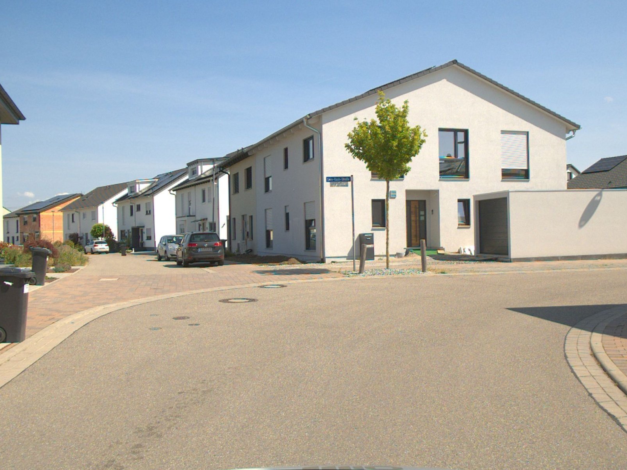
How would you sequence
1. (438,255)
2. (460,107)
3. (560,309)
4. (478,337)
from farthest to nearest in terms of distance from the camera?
(460,107), (438,255), (560,309), (478,337)

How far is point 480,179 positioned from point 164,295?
62.7 feet

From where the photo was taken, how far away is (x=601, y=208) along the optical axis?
81.1 feet

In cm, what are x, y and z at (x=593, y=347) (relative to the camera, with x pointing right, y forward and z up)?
(365, 822, -139)

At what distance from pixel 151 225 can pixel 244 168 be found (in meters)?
33.6

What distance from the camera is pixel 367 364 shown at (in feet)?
23.4

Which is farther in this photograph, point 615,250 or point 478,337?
point 615,250

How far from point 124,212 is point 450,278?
68.1 meters

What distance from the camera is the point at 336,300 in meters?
13.4

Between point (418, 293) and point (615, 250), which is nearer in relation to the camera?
point (418, 293)

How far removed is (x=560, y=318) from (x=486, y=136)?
20015 mm

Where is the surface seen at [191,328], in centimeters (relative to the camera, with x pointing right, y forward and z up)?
(-188, 975, -137)

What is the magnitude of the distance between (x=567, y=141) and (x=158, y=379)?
29.0m

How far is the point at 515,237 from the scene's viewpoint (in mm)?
23958

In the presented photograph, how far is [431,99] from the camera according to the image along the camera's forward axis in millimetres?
28583

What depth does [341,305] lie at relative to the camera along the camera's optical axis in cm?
1249

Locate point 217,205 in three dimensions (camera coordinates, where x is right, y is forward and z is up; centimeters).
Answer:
(-789, 5199, 228)

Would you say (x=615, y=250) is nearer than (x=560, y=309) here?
No

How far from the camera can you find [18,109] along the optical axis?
24716 millimetres

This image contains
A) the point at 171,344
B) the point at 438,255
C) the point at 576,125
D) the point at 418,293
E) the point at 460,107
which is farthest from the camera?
the point at 576,125

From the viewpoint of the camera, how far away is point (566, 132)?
3150cm

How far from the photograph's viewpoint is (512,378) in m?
6.62

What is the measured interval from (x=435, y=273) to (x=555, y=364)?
12.2 metres
